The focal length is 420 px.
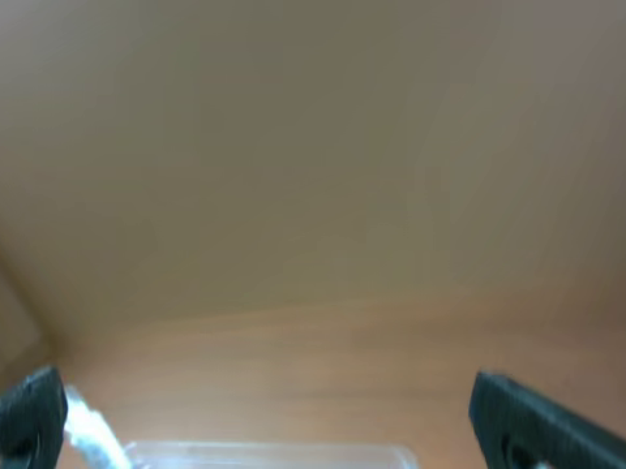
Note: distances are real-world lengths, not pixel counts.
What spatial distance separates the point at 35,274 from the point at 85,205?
27.3 centimetres

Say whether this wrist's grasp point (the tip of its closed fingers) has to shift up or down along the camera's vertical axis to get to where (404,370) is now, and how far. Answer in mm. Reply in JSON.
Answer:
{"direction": "down", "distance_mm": 146}

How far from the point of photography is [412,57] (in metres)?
0.573

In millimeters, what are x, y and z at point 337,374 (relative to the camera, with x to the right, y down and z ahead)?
(33, 198, 603)

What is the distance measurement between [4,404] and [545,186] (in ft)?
2.188

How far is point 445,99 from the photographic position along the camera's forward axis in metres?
0.591

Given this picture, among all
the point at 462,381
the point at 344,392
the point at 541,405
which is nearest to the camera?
the point at 541,405

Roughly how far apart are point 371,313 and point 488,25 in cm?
44.3

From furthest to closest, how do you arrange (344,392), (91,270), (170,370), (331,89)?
(91,270), (170,370), (331,89), (344,392)

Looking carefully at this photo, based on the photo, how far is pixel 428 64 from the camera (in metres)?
0.574

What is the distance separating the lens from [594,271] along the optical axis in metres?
0.639

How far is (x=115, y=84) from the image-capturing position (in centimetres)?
68.7

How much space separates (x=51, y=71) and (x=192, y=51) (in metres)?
0.287

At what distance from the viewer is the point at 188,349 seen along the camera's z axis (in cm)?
77.7

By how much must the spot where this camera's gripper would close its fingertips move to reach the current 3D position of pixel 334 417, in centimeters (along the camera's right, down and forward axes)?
(3.4, 19.5, 43.9)

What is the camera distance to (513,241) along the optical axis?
65.6 centimetres

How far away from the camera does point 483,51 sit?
0.553 m

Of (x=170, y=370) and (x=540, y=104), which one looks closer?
(x=540, y=104)

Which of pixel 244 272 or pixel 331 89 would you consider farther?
pixel 244 272

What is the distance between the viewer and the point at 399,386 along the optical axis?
551mm

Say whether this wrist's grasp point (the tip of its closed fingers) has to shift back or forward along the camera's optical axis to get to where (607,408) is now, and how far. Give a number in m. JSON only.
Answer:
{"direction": "forward", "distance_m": 0.351}

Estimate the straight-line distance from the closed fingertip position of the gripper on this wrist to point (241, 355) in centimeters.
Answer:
65.2

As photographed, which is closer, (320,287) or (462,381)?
(462,381)

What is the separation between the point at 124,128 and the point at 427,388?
629 mm

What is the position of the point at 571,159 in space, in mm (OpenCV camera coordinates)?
(344, -100, 590)

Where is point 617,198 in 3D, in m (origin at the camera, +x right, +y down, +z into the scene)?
(0.408, -0.048, 0.598)

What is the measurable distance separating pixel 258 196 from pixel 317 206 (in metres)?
0.103
